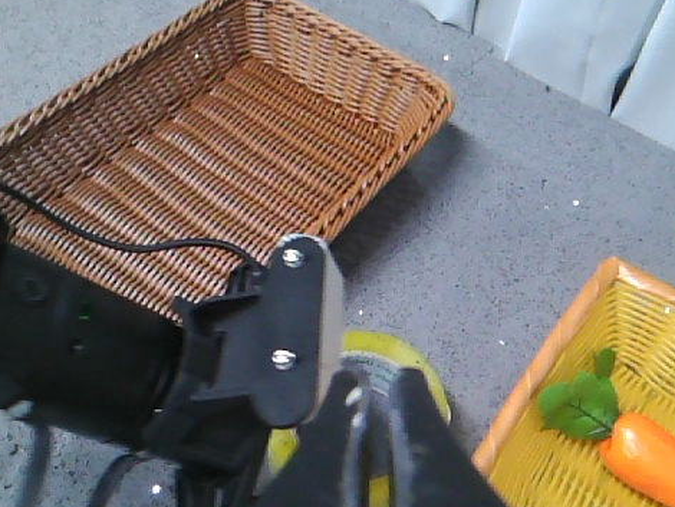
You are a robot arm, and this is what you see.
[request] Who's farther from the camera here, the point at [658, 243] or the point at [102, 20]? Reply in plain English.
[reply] In this photo, of the point at [658, 243] and the point at [102, 20], the more distant one is the point at [102, 20].
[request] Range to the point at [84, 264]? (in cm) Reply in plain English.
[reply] The distance between the lens and the point at [84, 264] is 51.3 cm.
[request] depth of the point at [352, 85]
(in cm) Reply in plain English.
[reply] The image puts the point at [352, 85] at a depth of 59.5 cm.
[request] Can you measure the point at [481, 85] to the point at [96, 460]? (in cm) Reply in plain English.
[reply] distance from the point at [481, 85] to the point at [96, 460] is roughly 44.7 cm
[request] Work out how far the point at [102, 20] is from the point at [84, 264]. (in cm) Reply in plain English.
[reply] The direct distance between the point at [102, 20] and the point at [84, 264] works out to 29.1 cm.
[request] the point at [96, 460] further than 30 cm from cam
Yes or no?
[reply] yes
